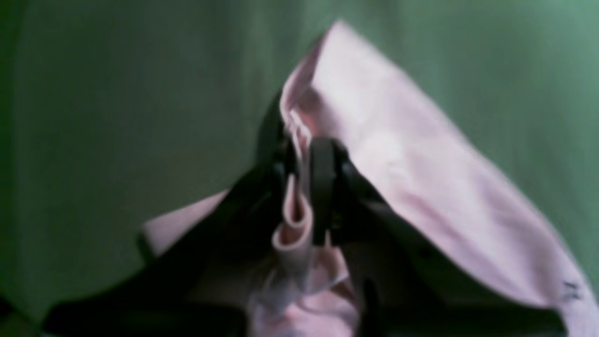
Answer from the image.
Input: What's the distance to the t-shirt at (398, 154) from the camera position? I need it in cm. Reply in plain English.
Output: Along the camera's viewing axis, the t-shirt at (398, 154) is 14 centimetres out.
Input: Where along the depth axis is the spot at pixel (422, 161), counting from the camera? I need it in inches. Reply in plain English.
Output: From the lens, the spot at pixel (422, 161) is about 6 inches away.
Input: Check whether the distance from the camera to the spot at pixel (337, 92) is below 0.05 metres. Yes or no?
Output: No
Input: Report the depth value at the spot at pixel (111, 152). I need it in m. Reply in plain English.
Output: Seen from the camera, the spot at pixel (111, 152) lies at a depth of 0.12 metres.
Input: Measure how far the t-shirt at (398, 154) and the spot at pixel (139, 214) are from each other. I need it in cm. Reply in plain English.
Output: A string stretched from the t-shirt at (398, 154) to the spot at pixel (139, 214) would measure 14 centimetres.
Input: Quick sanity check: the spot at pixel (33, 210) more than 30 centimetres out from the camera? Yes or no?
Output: No
